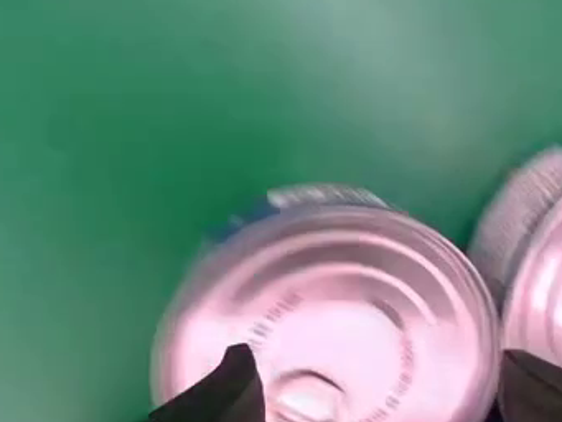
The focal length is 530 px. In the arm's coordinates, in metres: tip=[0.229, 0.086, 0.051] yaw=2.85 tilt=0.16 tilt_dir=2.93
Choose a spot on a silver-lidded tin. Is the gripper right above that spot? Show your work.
Silver-lidded tin: at (333, 340)
Spot straight below the gripper: (366, 323)
Error right in the picture ≈ -0.008 m
Error up in the picture ≈ -0.004 m
Picture right, in the arm's axes = (cos(yaw), sin(yaw)) = (cos(2.85), sin(2.85)) = (-0.958, 0.287)
Picture up, in the arm's axes = (-sin(yaw), cos(yaw)) = (-0.287, -0.958)
Move = error right × picture right + error up × picture up = -0.008 × (-0.958, 0.287) + (-0.004) × (-0.287, -0.958) = (0.009, 0.002) m
New position = tip + move = (0.229, 0.086) + (0.009, 0.002) = (0.238, 0.088) m
Distance to move = √(0.009² + 0.002²) = 0.009 m
Lined up (within 0.02 m)? 0.009 < 0.02, so yes
